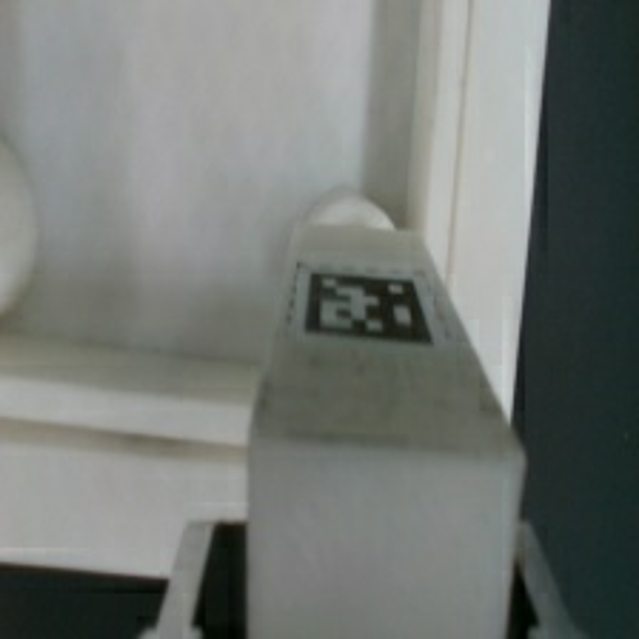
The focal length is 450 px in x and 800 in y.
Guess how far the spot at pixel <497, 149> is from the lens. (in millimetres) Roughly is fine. 123 millimeters
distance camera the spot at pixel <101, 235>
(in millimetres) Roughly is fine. 145 millimeters
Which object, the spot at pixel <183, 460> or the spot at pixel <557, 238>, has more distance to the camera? the spot at pixel <557, 238>
